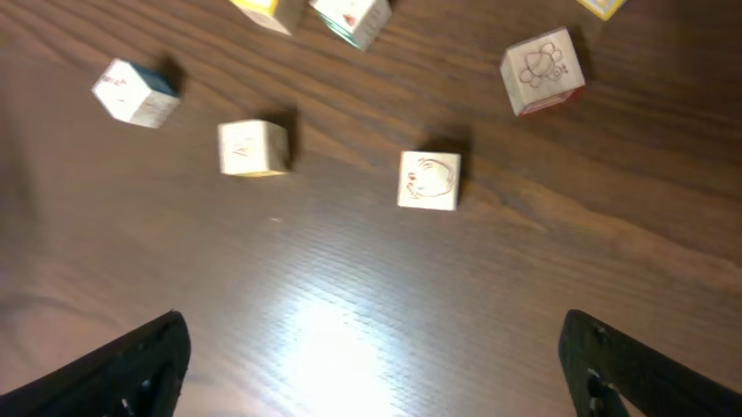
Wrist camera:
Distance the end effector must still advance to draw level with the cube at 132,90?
about 18.1 cm
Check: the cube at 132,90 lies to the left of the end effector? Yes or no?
yes
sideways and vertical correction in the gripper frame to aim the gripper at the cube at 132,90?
left by 15.5 cm, up by 3.9 cm
